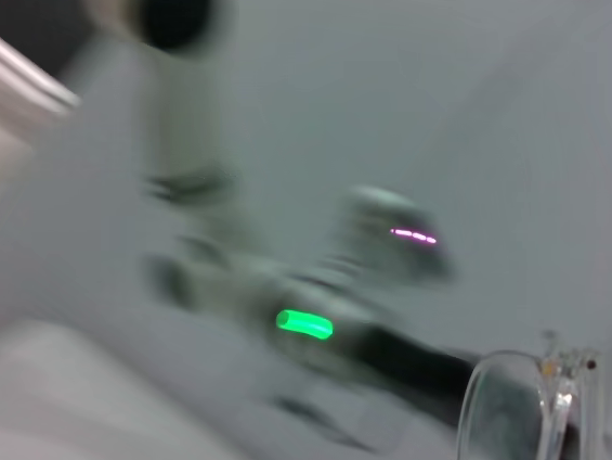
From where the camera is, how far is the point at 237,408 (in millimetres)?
732

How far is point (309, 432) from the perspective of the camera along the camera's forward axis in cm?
74.4

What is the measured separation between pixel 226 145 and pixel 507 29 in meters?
0.322

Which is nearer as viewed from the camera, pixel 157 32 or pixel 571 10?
pixel 157 32

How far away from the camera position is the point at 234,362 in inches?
28.57

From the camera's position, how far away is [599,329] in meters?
0.750

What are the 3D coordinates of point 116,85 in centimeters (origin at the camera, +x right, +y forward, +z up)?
(-19.7, 69.2, 15.1)

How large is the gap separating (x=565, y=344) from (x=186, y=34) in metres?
0.566

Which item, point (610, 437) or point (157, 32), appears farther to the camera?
point (610, 437)

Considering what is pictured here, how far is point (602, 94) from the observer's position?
716 millimetres

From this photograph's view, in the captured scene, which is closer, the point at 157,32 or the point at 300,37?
the point at 157,32

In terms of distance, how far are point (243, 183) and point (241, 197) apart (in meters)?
0.016

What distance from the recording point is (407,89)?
70.1 centimetres

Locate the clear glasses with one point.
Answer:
[535, 420]

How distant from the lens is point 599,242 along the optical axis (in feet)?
2.415

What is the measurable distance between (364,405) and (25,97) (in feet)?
10.312

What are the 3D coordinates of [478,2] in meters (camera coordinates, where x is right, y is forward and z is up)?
(0.182, 0.696, 0.239)

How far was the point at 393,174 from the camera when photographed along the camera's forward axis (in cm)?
70.9
